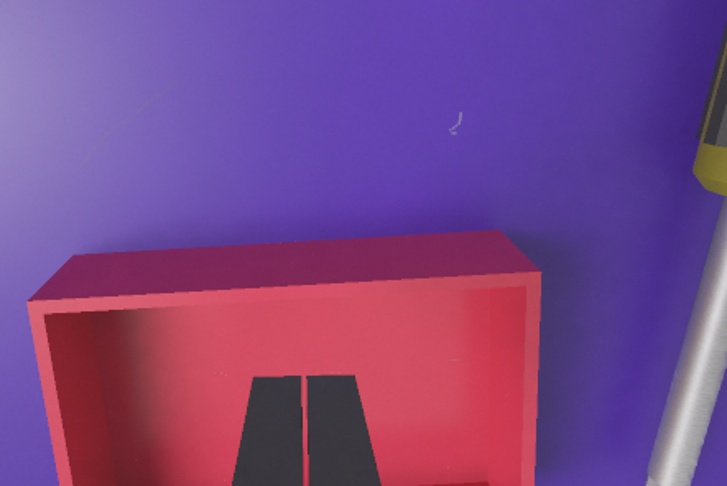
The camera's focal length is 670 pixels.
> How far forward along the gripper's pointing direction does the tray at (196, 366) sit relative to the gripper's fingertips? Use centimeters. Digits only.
6.1
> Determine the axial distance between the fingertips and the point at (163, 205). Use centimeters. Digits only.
6.5
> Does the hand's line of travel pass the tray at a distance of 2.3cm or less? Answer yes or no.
No
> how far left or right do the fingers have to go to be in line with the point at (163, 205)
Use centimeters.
left: 3.2
